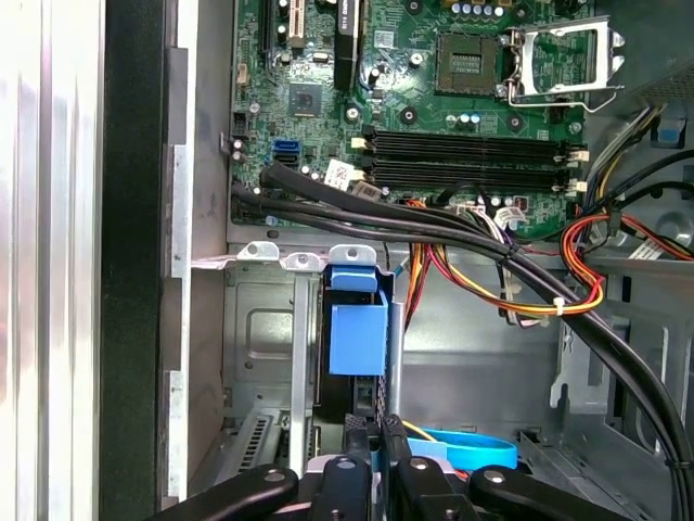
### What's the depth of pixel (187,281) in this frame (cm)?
Roughly 14.6 cm.

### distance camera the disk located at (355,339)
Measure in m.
0.157 m or so.

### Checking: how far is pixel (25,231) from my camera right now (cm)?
Maybe 30.6 cm.

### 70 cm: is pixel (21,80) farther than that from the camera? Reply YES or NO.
NO.

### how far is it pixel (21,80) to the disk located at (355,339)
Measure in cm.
The distance is about 31.6 cm.

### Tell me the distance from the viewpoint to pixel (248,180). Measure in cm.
29.1 cm from the camera.

